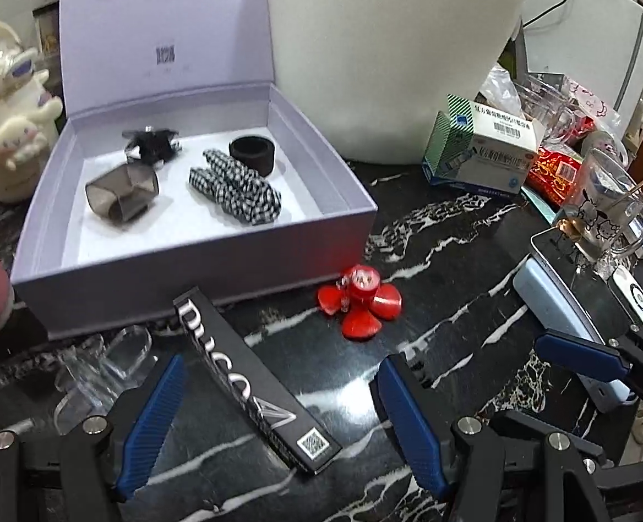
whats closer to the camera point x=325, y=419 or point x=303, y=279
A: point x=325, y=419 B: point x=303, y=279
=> A
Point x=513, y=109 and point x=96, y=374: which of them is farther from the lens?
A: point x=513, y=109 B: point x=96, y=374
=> A
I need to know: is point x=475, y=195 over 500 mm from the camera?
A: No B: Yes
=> A
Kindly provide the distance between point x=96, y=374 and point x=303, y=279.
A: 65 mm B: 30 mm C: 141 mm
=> C
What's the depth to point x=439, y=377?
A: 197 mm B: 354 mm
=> A
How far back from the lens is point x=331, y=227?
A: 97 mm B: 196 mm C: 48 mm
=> B
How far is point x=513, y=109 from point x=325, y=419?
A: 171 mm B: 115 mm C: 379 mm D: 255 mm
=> C
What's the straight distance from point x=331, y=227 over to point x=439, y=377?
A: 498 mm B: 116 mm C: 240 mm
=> B
